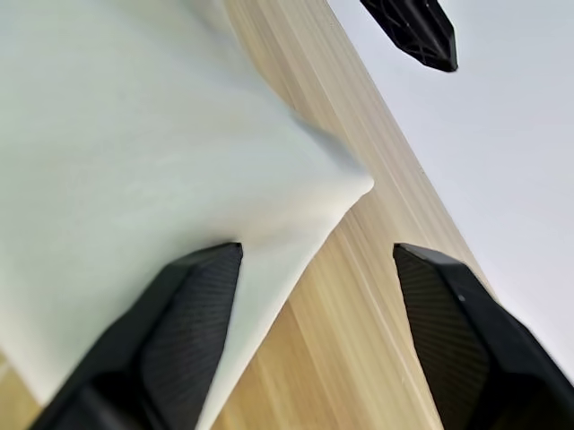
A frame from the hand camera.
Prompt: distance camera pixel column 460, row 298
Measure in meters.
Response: 0.061 meters

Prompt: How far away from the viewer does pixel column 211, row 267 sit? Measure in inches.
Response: 3.0 inches

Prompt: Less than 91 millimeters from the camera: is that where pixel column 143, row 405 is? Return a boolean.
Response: true

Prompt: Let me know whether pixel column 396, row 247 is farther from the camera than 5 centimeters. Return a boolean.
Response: true

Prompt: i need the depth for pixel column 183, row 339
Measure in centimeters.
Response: 6.2 centimeters

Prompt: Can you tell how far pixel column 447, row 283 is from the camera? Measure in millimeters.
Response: 65 millimeters

